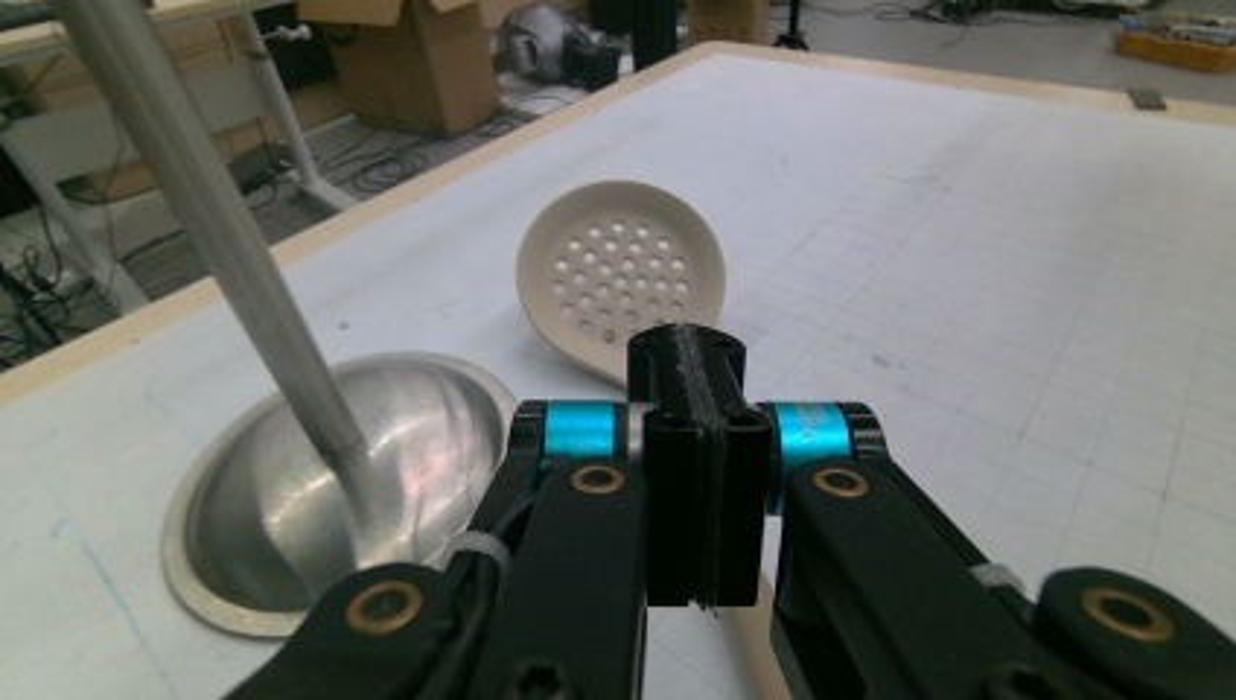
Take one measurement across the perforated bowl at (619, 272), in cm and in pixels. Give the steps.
Actual size ≈ 9.8 cm
Edges: (538, 326), (700, 217)
Size in the image = √((700 − 538)² + (326 − 217)²) = 195 px
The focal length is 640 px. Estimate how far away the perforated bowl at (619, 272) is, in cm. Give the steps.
Depth = focal length × actual size ÷ size in the image = 640 × 9.8 ÷ 195 = 32.2 cm
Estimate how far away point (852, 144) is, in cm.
47.8
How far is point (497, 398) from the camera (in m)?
0.294
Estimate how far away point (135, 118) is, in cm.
16.3
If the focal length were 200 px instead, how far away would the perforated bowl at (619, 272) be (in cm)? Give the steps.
Depth = focal length × actual size ÷ size in the image = 200 × 9.8 ÷ 195 = 10.1 cm
